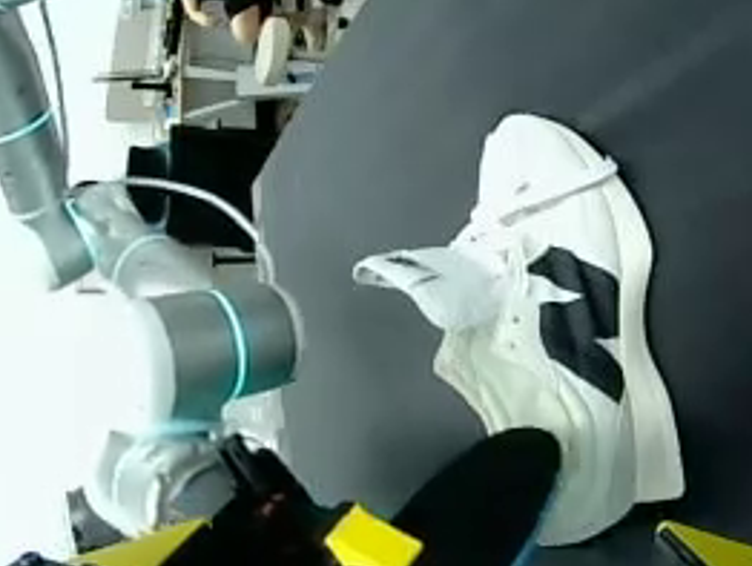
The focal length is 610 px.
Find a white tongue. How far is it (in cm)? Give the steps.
Position in the image: (446, 283)
Edges: (382, 253), (496, 314)
Size in pixels = sqrt((496 - 382)^2 + (314 - 253)^2) = 129 px
Real size ≈ 7.1 cm
Depth = focal length * real size / size in pixels = 610 * 7.1 / 129 = 33.6 cm
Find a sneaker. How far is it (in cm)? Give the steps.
Position in the image: (535, 297)
Edges: (464, 397), (649, 266)
Size in pixels = sqrt((649 - 464)^2 + (397 - 266)^2) = 227 px
Real size ≈ 14.2 cm
Depth = focal length * real size / size in pixels = 610 * 14.2 / 227 = 38.2 cm
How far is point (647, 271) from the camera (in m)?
0.367
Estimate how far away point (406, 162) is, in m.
0.645
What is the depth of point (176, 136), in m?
1.993
